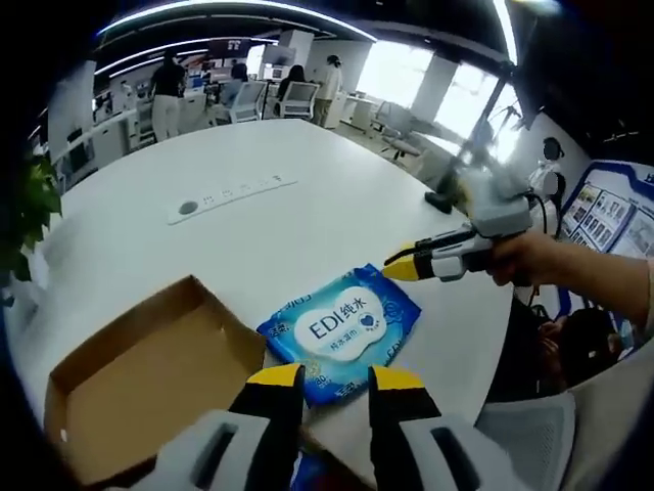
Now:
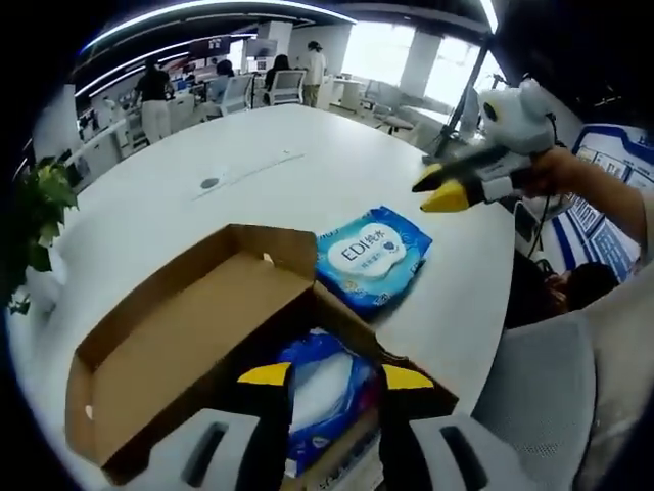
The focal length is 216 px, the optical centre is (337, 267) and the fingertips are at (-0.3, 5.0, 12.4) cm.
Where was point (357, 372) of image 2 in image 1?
[305, 469]
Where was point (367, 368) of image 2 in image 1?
[317, 467]
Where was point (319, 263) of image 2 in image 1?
[284, 336]
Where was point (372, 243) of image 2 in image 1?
[348, 317]
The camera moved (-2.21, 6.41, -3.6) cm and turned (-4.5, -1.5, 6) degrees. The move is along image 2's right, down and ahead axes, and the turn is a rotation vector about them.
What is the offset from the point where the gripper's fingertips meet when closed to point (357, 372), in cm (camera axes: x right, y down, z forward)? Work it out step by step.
In image 1: (305, 469)
Lens distortion: too large to triangulate
Depth ≈ 16.2 cm
Right of the camera ≈ 1.6 cm
Down from the camera ≈ 8.7 cm
Offset = (right, down, depth) - fingertips = (1.6, 8.7, 16.2) - (-0.3, 5.0, 12.4) = (1.9, 3.7, 3.8) cm
Between the fingers? no
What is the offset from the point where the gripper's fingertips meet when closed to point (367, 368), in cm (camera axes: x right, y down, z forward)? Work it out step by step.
In image 1: (317, 467)
Lens distortion: too large to triangulate
Depth ≈ 16.6 cm
Right of the camera ≈ 2.5 cm
Down from the camera ≈ 8.5 cm
Offset = (right, down, depth) - fingertips = (2.5, 8.5, 16.6) - (-0.3, 5.0, 12.4) = (2.8, 3.5, 4.2) cm
Between the fingers? no
